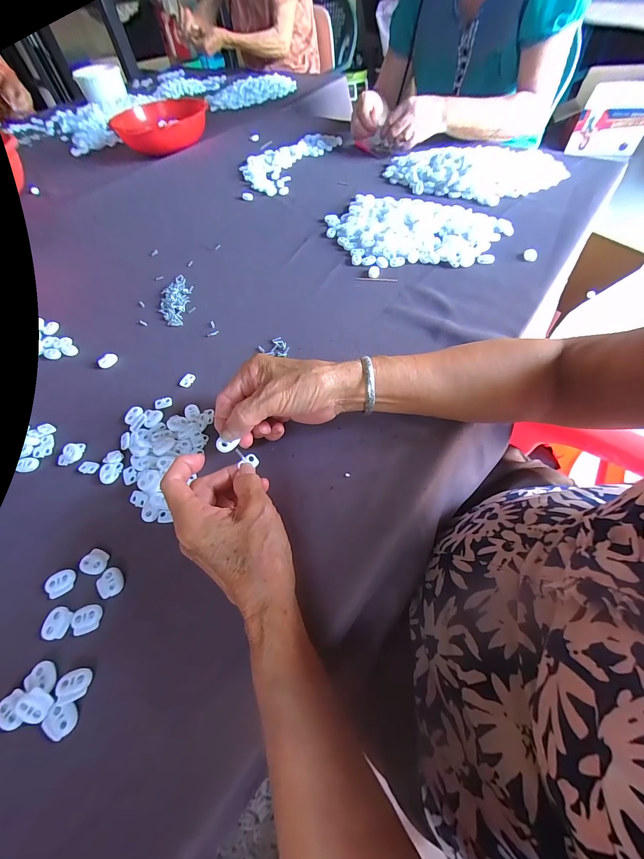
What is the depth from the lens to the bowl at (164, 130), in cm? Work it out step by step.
Edge pixels: (109, 126), (207, 106)
True span across the view ~ 25.5 cm
Span in the image = sqrt((207 - 109)**2 + (126 - 106)**2) = 100 px
Focal length ~ 330 px
Depth = focal length * true span / span in the image = 330 * 25.5 / 100 = 84.2 cm
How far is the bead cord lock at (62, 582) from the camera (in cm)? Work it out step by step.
Edge pixels: (45, 592), (75, 573)
True span across the view ~ 3.0 cm
Span in the image = sqrt((75 - 45)**2 + (592 - 573)**2) = 36 px
Depth = focal length * true span / span in the image = 330 * 3.0 / 36 = 27.5 cm
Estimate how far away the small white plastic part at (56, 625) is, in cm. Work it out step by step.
Edge pixels: (64, 606), (47, 641)
True span across the view ~ 3.0 cm
Span in the image = sqrt((64 - 47)**2 + (641 - 606)**2) = 39 px
Depth = focal length * true span / span in the image = 330 * 3.0 / 39 = 25.4 cm
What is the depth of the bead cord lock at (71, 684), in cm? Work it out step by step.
Edge pixels: (54, 695), (93, 675)
True span across the view ~ 3.1 cm
Span in the image = sqrt((93 - 54)**2 + (695 - 675)**2) = 44 px
Depth = focal length * true span / span in the image = 330 * 3.1 / 44 = 23.2 cm
